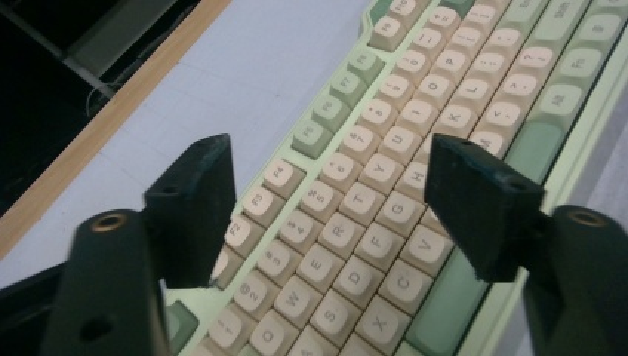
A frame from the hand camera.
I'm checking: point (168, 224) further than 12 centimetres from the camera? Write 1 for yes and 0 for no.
0
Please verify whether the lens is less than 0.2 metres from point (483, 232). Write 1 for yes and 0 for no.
1
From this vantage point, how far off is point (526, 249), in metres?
0.080 metres.
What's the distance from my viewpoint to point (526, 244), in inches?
3.2 inches.
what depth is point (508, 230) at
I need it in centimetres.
7.9 centimetres.
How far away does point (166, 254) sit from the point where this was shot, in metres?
0.080 metres.
